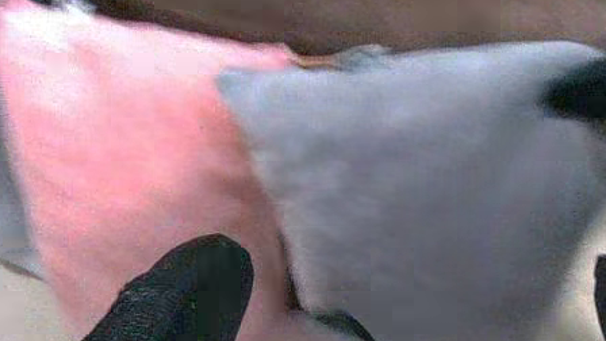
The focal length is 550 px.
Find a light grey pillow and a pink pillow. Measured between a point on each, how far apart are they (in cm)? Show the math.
Light grey pillow: at (434, 195), depth ≈ 37.1 cm
Pink pillow: at (131, 164), depth ≈ 40.7 cm
Offset across the image ≈ 22.2 cm
Depth offset = 40.7 - 37.1 = 3.6 cm
Straight-line distance = √(offset across the image² + depth offset²) = √(22.2² + 3.6²) = 22.5 cm
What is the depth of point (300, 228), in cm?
38.7
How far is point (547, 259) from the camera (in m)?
0.413
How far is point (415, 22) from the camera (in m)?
0.406
